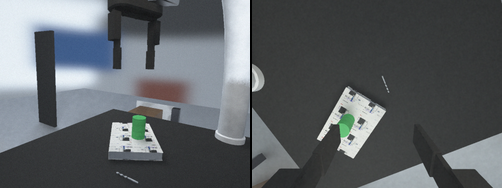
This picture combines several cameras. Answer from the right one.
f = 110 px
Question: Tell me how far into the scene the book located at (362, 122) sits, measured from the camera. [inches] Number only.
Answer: 13.6

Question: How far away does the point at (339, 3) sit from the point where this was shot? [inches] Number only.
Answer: 11.7

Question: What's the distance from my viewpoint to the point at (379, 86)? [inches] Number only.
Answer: 13.5

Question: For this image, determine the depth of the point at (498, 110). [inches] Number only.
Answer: 13.9

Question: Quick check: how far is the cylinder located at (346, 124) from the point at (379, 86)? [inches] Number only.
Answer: 5.8

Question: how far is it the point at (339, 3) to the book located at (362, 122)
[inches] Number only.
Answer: 13.5

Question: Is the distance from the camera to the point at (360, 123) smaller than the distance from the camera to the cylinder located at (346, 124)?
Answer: no

